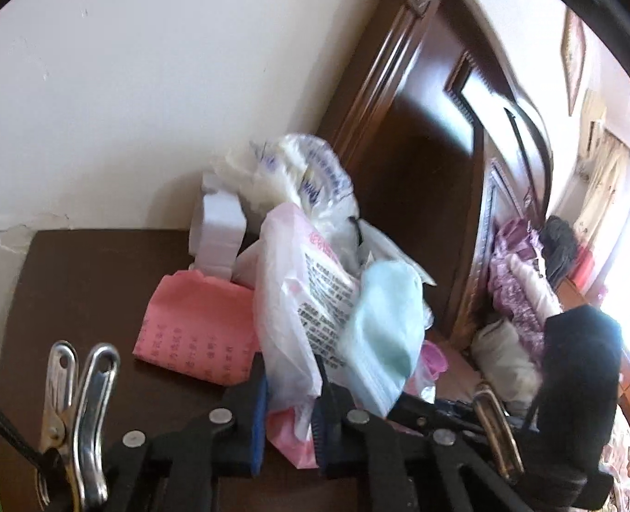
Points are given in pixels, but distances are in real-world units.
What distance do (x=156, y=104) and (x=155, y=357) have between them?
8.41 inches

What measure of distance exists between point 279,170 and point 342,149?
0.376ft

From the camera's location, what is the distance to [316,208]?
0.24 m

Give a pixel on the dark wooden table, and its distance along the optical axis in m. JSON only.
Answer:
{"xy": [79, 297], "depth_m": 0.151}

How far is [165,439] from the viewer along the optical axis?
0.06 meters

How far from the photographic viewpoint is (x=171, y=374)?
0.14 meters

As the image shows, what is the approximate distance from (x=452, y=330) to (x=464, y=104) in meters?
0.35

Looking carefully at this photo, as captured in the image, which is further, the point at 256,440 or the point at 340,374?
the point at 340,374

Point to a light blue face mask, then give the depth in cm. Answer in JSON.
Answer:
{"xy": [384, 338], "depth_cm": 13.5}

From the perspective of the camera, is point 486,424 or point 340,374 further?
point 340,374

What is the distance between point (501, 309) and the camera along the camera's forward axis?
41.9 centimetres

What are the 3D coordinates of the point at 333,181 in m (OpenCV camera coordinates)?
(0.018, -0.067, 0.249)

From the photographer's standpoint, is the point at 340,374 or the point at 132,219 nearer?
the point at 340,374

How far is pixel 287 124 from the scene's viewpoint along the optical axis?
0.947ft

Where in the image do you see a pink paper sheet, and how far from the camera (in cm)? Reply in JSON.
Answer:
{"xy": [199, 329], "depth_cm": 15.4}

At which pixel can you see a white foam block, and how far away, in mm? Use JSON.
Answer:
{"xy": [220, 232], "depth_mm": 183}

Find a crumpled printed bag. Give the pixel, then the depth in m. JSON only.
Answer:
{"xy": [301, 181], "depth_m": 0.241}

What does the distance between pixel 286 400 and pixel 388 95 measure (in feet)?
1.06

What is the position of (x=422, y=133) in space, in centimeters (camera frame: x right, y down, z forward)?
(16.1, -18.2, 36.8)

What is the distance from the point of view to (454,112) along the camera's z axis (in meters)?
0.37

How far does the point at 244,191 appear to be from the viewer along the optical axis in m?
0.22

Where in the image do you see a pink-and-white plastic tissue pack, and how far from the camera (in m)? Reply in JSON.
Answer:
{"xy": [296, 297], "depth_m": 0.132}

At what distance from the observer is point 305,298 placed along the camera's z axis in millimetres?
134
